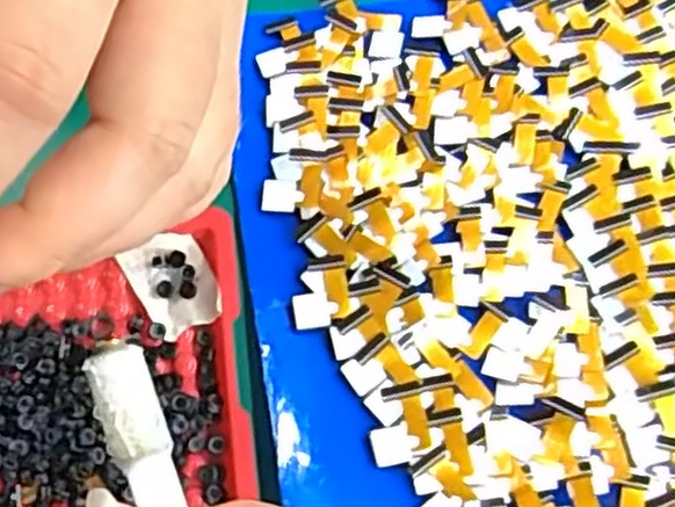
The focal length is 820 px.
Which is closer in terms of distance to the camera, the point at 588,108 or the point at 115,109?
the point at 115,109

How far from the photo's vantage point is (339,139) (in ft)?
0.719

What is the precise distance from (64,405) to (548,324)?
119 millimetres

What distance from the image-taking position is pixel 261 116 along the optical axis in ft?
0.731

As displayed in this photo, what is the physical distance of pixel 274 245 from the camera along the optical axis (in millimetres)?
212

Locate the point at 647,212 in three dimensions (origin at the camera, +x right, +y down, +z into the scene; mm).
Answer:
(78, -11, 221)

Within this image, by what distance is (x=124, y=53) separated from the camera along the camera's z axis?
12.8 centimetres

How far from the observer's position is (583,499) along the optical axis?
7.77 inches

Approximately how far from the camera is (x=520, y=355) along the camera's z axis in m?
0.208

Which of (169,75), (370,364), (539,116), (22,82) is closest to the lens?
(22,82)

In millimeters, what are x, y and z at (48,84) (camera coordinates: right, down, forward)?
(-40, -23, 109)

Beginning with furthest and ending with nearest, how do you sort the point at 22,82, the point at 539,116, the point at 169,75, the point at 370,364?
the point at 539,116 → the point at 370,364 → the point at 169,75 → the point at 22,82

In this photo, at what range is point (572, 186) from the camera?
0.728 ft

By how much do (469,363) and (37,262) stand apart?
11.4cm

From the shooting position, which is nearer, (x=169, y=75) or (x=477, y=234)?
(x=169, y=75)

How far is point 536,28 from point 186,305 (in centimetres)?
12.4

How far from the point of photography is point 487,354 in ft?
0.680

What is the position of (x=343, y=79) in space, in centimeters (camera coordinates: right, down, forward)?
(0.1, -4.7, 22.2)

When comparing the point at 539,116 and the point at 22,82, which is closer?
the point at 22,82

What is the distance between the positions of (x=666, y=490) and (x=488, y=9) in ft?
0.437

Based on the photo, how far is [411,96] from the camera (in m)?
0.227
